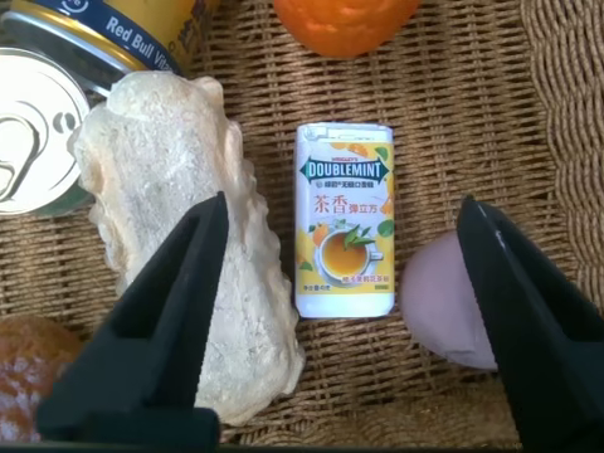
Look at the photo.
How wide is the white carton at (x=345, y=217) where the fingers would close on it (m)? roughly 0.040 m
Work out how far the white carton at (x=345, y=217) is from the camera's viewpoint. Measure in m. Roughly 0.164 m.
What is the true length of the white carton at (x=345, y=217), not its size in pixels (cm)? Probably 7.9 cm.
